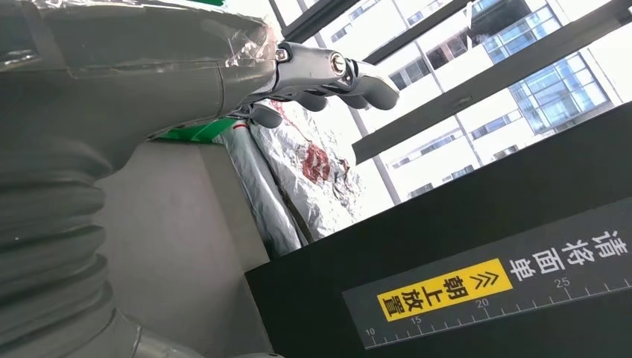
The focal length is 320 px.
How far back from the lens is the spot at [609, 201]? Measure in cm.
18.8 cm

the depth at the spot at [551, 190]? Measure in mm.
201 mm

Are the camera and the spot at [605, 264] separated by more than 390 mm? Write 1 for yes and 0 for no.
0

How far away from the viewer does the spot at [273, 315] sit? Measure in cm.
29.9 cm

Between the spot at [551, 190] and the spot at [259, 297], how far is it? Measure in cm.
25.3 cm

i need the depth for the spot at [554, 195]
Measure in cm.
20.0 cm

